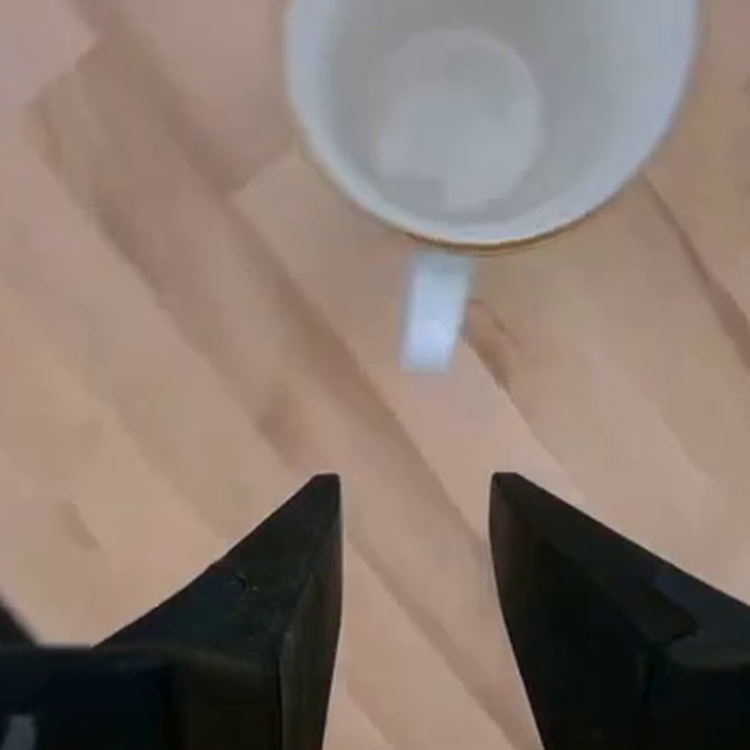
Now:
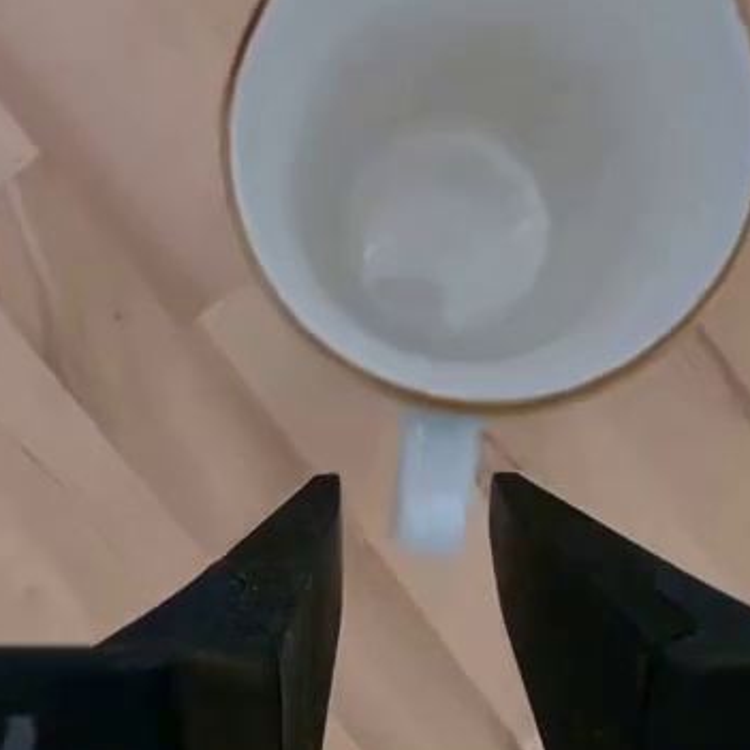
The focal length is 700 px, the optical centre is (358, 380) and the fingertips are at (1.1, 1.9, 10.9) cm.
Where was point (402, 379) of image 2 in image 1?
[410, 226]
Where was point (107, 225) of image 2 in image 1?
[155, 108]
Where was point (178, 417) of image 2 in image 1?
[216, 282]
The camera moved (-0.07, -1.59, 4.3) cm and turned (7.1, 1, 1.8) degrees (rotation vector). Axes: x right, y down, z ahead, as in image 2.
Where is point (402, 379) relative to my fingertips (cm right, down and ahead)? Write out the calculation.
Same point in image 1: (410, 226)
Lens distortion: small
Without the rotation = (410, 226) rotated by (-7.1, -1, -1.8) degrees = (393, 314)
Parallax in y = 314 - 379 = -65 px
Pixels from centre = 314 - 380 = -66 px
Depth = (focal length × move down - pixels from centre × move ahead) / parallax = (700 × (-1.59) - (-66) × 4.3) / (-65) = (-1113 - (-283.8)) / (-65) = -829.2 / (-65) = 12.8 cm
Right of the camera = (x - centre x) × depth / focal length = (402 - 358) × 12.8 / 700 = 0.8 cm
Down from the camera = (y - centre y) × depth / focal length = (379 - 380) × 12.8 / 700 = 0.0 cm
From the fingertips = (right, down, depth) - fingertips = (0.8, 0.0, 12.8) - (1.1, 1.9, 10.9) = (-0.3, -1.9, 1.9) cm
Would closing now pinch that exact spot? no
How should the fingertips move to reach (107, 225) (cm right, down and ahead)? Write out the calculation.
Same point in image 1: (155, 108)
Lens distortion: small
Without the rotation = (155, 108) rotated by (-7.1, -1, -1.8) degrees = (143, 209)
Parallax in x = 143 - 107 = 36 px
Pixels from centre = 143 - 358 = -215 px
Depth = (focal length × move right - pixels from centre × move ahead) / parallax = (700 × (-0.07) - (-215) × 4.3) / 36 = (-49 - (-924.5)) / 36 = 875.5 / 36 = 24.3 cm
Right of the camera = (x - centre x) × depth / focal length = (107 - 358) × 24.3 / 700 = -8.7 cm
Down from the camera = (y - centre y) × depth / focal length = (225 - 380) × 24.3 / 700 = -5.4 cm
From the fingertips = (right, down, depth) - fingertips = (-8.7, -5.4, 24.3) - (1.1, 1.9, 10.9) = (-9.8, -7.3, 13.4) cm
Would closing now pinch that exact spot? no
